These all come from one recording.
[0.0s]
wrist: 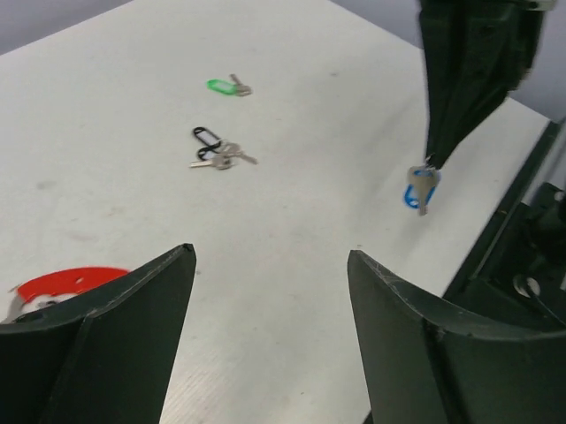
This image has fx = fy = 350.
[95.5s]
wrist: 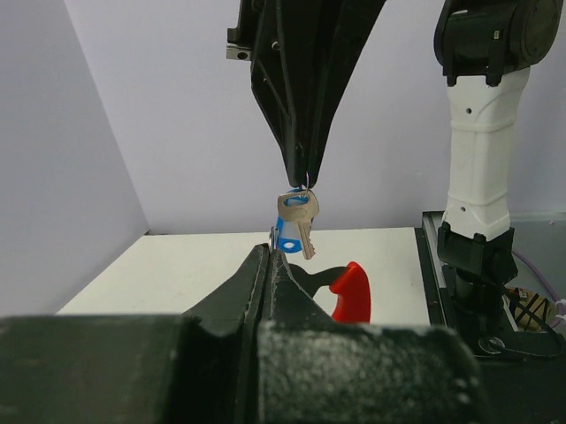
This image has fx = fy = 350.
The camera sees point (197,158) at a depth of 34.1 inches.
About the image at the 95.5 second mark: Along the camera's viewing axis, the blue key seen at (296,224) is 8.4 inches out.
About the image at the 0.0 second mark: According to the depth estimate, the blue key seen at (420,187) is 11.6 inches from the camera.
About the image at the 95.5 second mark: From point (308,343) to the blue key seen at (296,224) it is 7.1 inches.
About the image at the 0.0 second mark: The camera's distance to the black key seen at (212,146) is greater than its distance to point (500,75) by 8.7 inches.
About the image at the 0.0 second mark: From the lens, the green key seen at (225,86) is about 21.0 inches away.
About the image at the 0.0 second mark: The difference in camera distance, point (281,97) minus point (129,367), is 17.5 inches.
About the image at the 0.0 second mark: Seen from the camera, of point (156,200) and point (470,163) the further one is point (470,163).
